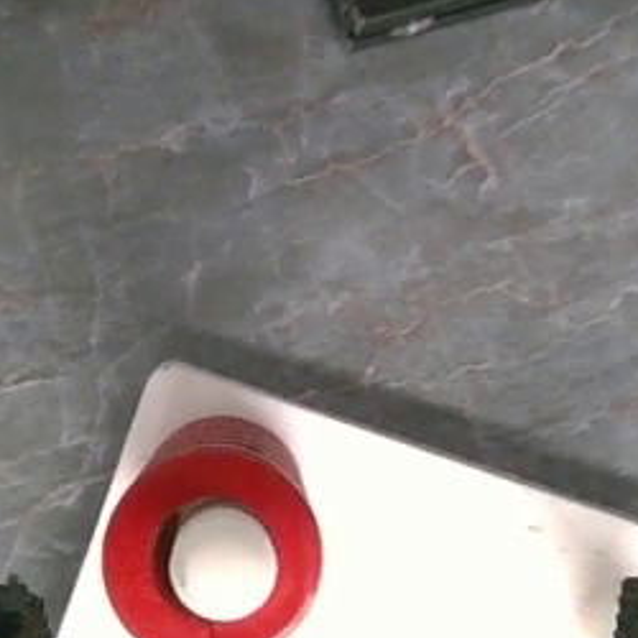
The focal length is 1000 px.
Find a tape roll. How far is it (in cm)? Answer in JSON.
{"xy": [225, 460], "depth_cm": 13.2}
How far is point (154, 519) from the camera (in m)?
0.132
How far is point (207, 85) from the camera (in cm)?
20.0
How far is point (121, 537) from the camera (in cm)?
13.3
